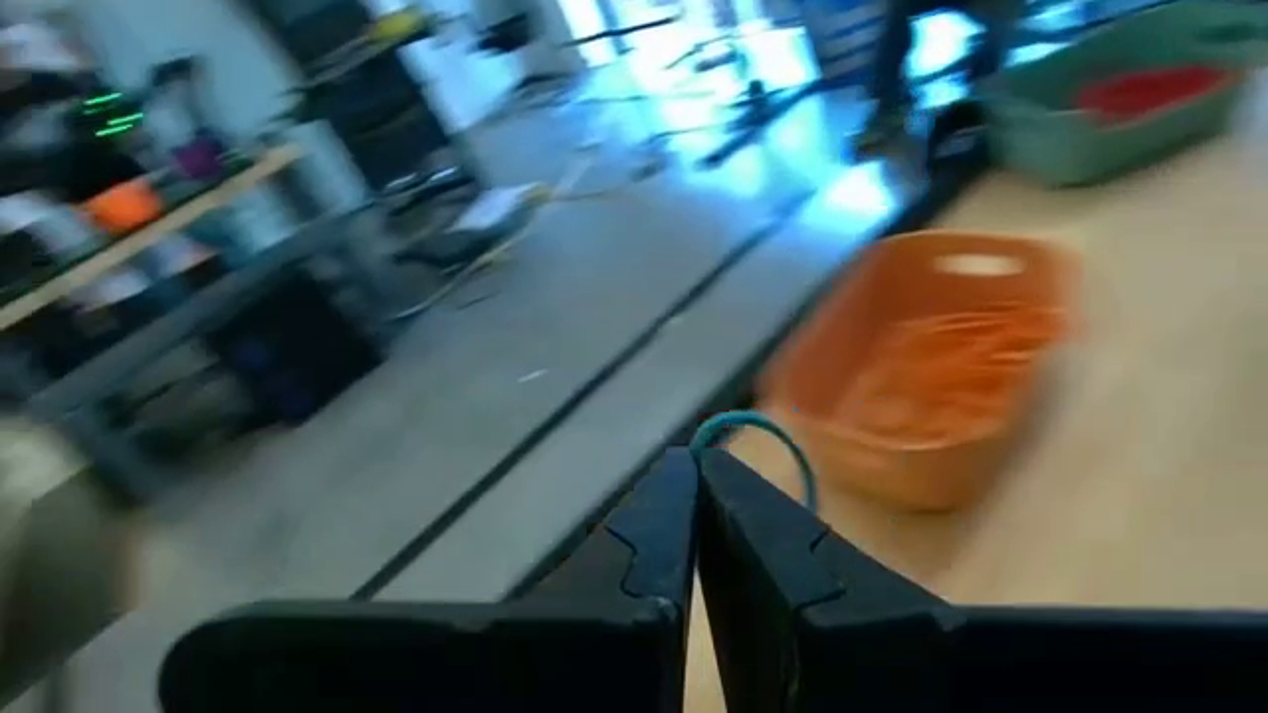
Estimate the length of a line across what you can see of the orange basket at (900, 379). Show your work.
Actual span ≈ 10.9 cm
Edges: (819, 308), (1030, 403)
Apparent span = √((1030 - 819)² + (403 - 308)²) = 231 px
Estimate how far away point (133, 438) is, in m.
2.275
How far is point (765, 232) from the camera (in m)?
2.124
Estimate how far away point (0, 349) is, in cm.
191.3
